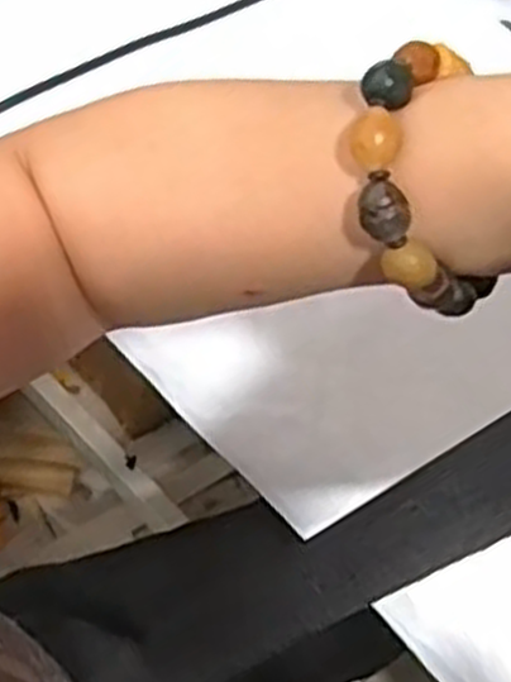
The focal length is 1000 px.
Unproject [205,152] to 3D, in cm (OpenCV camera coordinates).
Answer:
(-1.5, -5.7, 29.9)

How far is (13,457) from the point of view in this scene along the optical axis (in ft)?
4.045

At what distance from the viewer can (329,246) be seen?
284mm

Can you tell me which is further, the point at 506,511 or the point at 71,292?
the point at 71,292

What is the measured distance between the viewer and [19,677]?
31.3cm

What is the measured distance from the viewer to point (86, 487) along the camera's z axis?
124.3 cm

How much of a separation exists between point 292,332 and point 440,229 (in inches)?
11.09

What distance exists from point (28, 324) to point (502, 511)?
0.561ft

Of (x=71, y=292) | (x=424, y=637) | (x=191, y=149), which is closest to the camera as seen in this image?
(x=191, y=149)

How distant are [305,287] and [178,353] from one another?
25.8 cm

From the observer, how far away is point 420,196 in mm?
260

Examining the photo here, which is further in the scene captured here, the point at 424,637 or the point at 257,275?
the point at 424,637

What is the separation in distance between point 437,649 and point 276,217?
1.003 ft

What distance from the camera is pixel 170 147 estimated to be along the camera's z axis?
0.304 m

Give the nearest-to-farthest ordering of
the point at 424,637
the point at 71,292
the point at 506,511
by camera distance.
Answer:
1. the point at 506,511
2. the point at 71,292
3. the point at 424,637

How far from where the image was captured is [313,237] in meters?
0.283

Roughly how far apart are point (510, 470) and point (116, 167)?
0.531 ft

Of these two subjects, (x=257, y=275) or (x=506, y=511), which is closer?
(x=506, y=511)

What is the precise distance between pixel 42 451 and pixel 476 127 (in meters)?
1.055

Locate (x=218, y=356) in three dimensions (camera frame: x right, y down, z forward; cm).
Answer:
(-2.1, 0.8, 55.1)

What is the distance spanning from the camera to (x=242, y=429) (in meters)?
0.542

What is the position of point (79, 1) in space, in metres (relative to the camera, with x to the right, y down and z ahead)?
(-0.123, -0.238, 0.676)

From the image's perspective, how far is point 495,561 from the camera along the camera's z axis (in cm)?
53.7
